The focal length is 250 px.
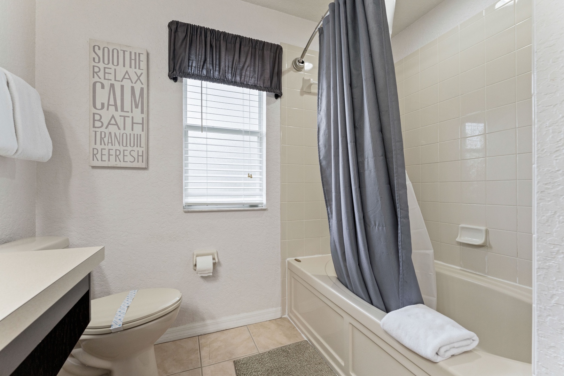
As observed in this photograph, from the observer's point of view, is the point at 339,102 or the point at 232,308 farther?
the point at 232,308

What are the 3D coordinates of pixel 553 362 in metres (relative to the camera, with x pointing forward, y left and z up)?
(0.44, -0.49, -0.32)

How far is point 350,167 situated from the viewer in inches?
52.4

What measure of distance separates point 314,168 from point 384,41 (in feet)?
3.60

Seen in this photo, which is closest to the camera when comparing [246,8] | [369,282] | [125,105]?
[369,282]

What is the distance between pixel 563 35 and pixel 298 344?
1.82 metres

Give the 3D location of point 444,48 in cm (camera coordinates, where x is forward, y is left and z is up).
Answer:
(181, -120, 103)

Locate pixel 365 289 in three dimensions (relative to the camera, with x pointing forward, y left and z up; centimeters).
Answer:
(130, -44, -54)

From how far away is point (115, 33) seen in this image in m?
1.59

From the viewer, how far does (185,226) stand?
1.74 metres

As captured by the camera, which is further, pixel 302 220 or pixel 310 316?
pixel 302 220

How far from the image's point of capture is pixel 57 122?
4.81ft

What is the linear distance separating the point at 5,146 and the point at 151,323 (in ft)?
3.22

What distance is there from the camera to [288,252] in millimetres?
2018

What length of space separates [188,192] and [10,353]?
1.49 metres

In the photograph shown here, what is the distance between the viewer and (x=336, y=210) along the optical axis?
1473 mm

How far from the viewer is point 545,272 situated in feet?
1.49

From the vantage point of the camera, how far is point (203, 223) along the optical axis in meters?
1.79

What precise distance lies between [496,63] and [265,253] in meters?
1.97

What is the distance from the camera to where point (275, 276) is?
1991 mm

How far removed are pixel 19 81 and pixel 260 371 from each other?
6.19 ft

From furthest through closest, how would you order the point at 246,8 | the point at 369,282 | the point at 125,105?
the point at 246,8, the point at 125,105, the point at 369,282

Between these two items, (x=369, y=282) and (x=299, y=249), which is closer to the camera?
(x=369, y=282)
